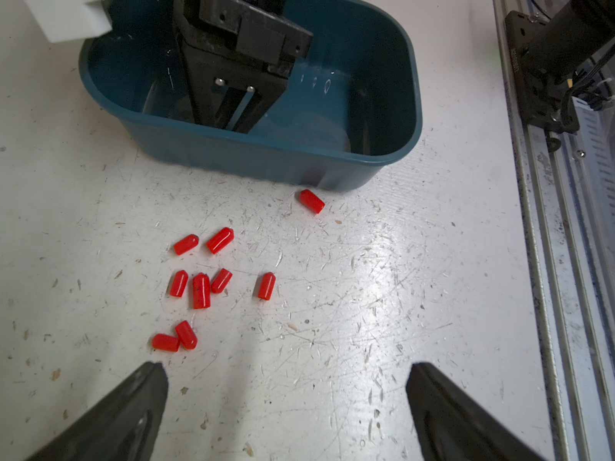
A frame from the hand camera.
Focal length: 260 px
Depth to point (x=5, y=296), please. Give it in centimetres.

15.7 cm

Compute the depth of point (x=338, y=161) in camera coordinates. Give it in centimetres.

18.8 cm

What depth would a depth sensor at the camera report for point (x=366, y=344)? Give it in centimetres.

20.5 cm

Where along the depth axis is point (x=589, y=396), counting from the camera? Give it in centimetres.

23.1 cm

